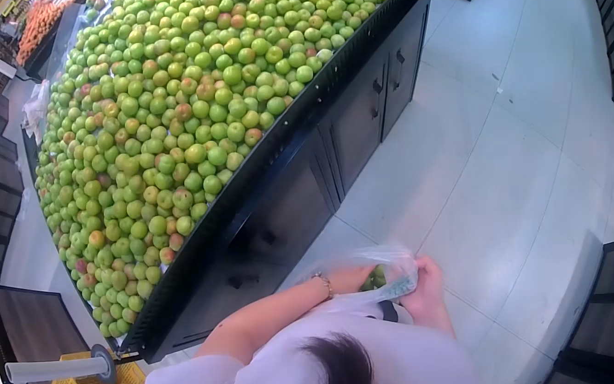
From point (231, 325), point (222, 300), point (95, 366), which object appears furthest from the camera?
point (222, 300)

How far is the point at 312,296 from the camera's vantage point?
0.481 m

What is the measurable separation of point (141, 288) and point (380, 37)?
896mm

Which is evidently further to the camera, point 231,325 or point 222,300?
point 222,300

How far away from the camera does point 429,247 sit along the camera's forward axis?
49.44 inches

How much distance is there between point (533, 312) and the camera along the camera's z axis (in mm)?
1027

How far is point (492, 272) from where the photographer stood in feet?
3.811

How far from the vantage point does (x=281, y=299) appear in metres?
0.458

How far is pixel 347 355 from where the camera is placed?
19.4cm

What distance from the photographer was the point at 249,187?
655 millimetres

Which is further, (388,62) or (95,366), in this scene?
(388,62)

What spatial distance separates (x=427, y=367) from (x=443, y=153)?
1.379 m

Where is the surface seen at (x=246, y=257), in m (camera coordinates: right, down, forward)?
(-0.182, 0.195, 0.821)

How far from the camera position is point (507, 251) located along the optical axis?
1.163 metres

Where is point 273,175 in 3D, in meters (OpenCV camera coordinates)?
(-0.083, -0.042, 0.704)

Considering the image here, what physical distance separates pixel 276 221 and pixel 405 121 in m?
0.993

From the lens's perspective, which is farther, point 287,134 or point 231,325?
point 287,134

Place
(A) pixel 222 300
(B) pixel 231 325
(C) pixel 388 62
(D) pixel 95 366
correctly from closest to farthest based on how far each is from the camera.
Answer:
(B) pixel 231 325 < (D) pixel 95 366 < (A) pixel 222 300 < (C) pixel 388 62

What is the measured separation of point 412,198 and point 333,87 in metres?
0.860

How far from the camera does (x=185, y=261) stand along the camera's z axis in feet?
1.882

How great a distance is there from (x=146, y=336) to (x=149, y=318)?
7.2 centimetres

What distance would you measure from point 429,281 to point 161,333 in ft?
2.088

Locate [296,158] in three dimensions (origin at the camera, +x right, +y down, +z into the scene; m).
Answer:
(-0.026, -0.087, 0.739)
